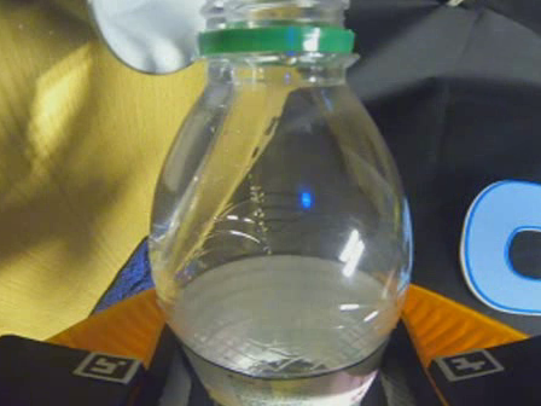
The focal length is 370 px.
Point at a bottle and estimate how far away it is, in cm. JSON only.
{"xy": [278, 242], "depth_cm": 7.8}
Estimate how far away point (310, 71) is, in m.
0.080
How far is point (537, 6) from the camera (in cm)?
50.4
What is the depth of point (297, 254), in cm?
7.8
